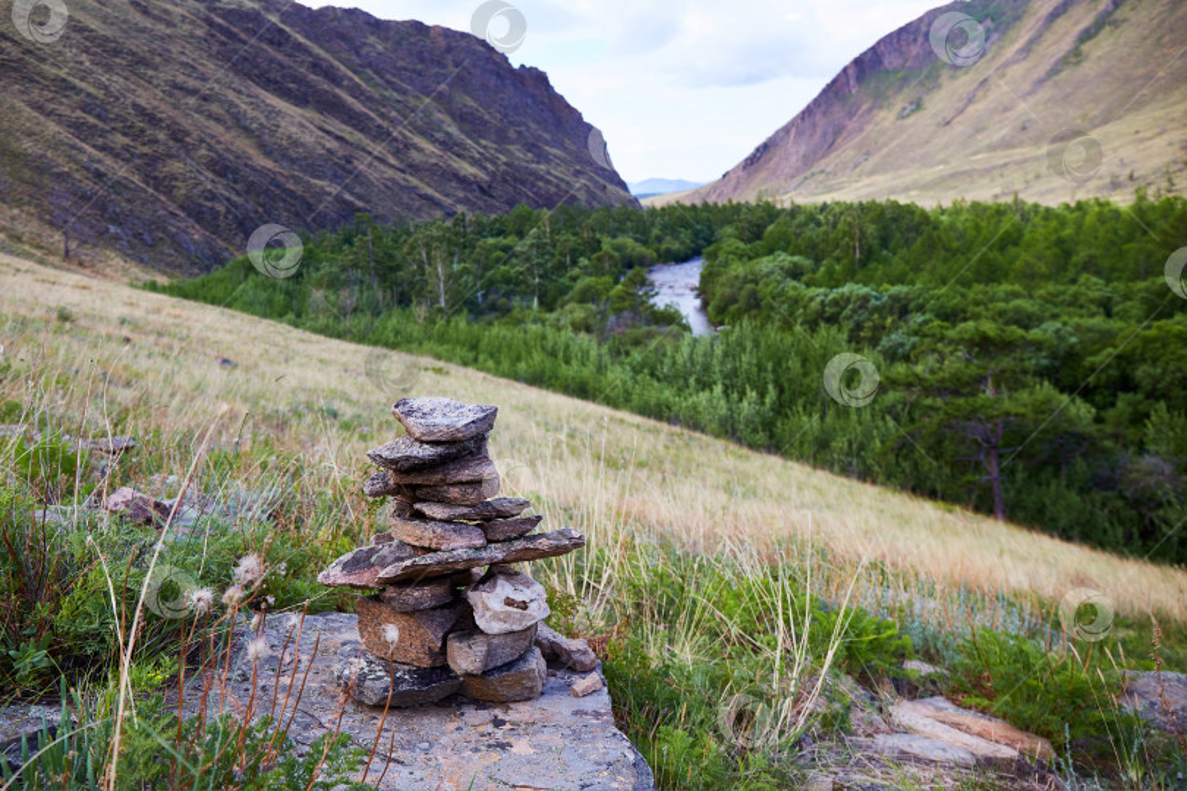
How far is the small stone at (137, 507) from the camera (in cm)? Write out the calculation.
Opposite edges: (109, 496), (167, 519)
Actual size ≈ 28.6 cm
Size in pixels = √((167 - 109)² + (519 - 496)²) = 62 px
Focal length ≈ 670 px
Distance from the camera = focal length × actual size / size in pixels = 670 × 28.6 / 62 = 309.1 cm
